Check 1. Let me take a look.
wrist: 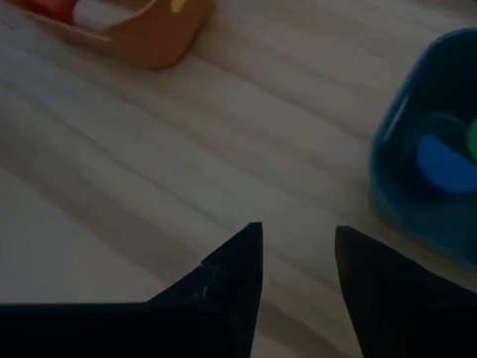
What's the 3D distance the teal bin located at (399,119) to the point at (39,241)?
0.239 m

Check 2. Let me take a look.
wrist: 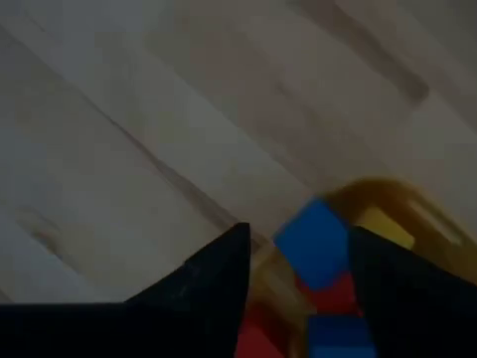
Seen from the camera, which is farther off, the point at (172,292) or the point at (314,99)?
The point at (314,99)

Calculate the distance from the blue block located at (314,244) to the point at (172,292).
0.094 m

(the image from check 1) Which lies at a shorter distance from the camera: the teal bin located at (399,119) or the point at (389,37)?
The teal bin located at (399,119)

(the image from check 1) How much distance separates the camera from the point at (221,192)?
0.211 m

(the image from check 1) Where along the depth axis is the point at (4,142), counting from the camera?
0.262 m

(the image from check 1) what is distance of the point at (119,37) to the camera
0.209 m

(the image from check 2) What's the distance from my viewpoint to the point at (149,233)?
0.211 m

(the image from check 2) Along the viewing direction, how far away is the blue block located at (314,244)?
0.144 m

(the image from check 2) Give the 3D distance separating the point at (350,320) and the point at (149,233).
0.131 m

